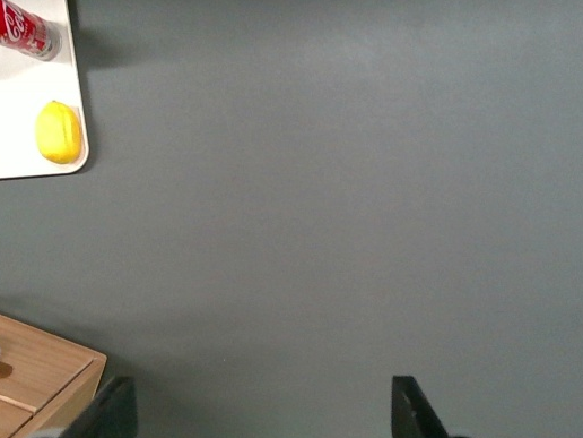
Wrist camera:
**Pixel <88, 371> closer than 40 inches to the lens? True or false?**
True

**Pixel <92, 140> closer than 50 inches to the lens? True or false?**
True

**Pixel <40, 26> closer than 10 inches to the lens? True or false?**
False

**Pixel <478, 196> closer than 50 inches to the lens? True or false?**
True

**Pixel <342, 185> closer than 10 inches to the lens? True or false?**
False

**Pixel <426, 344> closer than 50 inches to the lens? True or false?**
True

**Range to pixel <188, 206> (inches)? A rough figure will do. Say it as you would aloud.**
Twenty-four inches

**Measure the straight-line distance from pixel <426, 344> to pixel <478, 196>. Answer in inches. A rough figure will do. Say it as you would aloud.**
Nine inches

